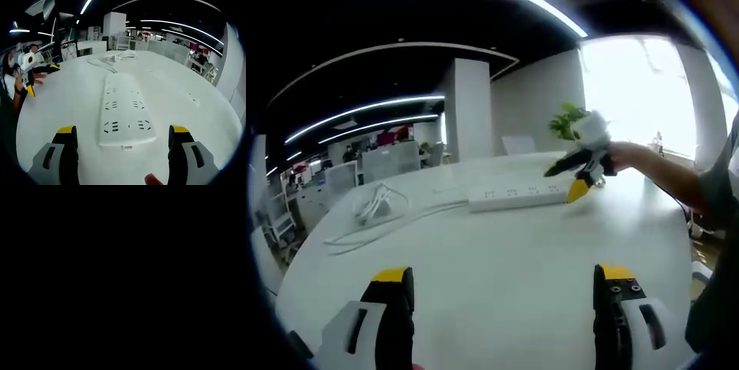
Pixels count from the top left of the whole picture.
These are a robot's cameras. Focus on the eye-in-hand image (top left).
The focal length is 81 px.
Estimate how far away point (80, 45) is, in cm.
156.6
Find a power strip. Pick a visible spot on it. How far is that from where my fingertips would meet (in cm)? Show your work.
Where the fingertips would meet: at (129, 125), depth ≈ 12.8 cm
Power strip: at (123, 111), depth ≈ 13.7 cm
Ahead = object depth − fingertip depth = 13.7 − 12.8 = 0.9 cm
Right of the fingertips ≈ -0.9 cm
Down from the fingertips ≈ -2.2 cm
Straight-line distance = √(ahead² + right² + down²) = √(0.9² + (-0.9)² + (-2.2)²) = 2.5 cm
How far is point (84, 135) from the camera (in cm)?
12.1
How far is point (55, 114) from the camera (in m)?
0.141
